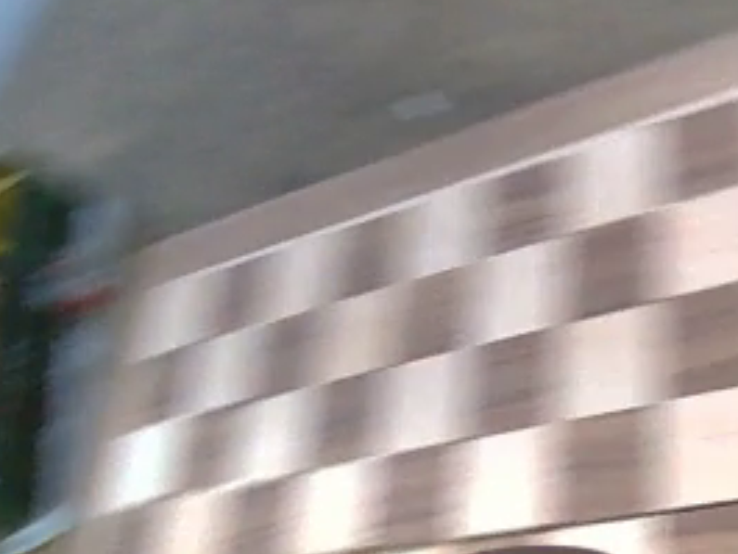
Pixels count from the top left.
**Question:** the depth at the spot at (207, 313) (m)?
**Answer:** 0.400 m.

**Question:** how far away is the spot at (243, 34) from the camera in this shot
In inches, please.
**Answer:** 20.7 in.

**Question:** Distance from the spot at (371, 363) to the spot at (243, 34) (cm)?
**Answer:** 24.2 cm.

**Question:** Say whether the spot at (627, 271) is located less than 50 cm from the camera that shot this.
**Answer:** Yep.

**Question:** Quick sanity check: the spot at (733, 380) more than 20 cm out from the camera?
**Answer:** Yep.

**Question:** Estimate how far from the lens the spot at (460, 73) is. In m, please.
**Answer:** 0.412 m.

